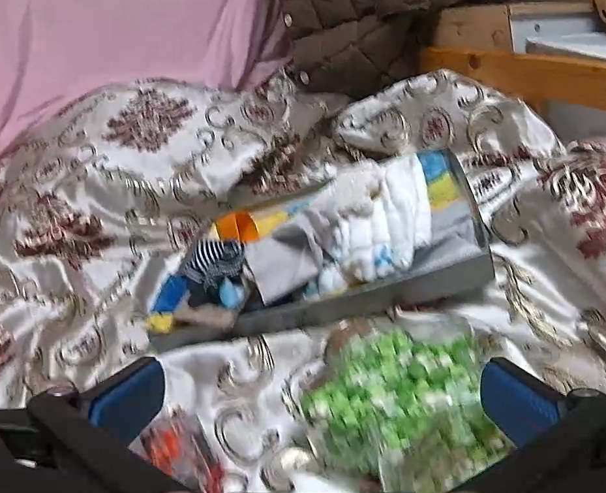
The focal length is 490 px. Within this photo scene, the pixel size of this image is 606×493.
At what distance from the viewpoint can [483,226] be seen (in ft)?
1.271

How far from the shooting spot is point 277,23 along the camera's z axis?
1200mm

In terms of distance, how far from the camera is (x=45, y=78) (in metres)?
1.102

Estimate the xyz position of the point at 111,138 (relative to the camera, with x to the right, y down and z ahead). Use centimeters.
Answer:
(-39.6, -22.4, 93.6)

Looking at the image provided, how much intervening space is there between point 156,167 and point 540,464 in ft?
2.793

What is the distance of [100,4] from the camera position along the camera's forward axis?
3.597 feet

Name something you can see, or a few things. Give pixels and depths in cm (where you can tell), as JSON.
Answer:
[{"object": "white cloth", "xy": [394, 226]}, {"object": "shallow grey tray", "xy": [394, 298], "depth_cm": 39.2}, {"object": "striped sock", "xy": [214, 258]}, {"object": "green-and-white bag", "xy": [400, 409]}]

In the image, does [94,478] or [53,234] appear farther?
[53,234]

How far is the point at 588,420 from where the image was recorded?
7.4cm

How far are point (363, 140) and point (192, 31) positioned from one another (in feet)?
2.215

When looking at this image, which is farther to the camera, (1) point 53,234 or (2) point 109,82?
(2) point 109,82

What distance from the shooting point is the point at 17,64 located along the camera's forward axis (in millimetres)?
1075

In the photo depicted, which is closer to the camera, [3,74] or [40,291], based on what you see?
[40,291]

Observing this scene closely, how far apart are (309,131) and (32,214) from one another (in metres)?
0.547

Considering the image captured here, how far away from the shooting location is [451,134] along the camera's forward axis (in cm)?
60.2

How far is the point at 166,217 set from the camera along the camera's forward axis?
77.3 centimetres

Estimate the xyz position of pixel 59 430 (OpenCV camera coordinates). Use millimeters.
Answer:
(-44, 32, 75)
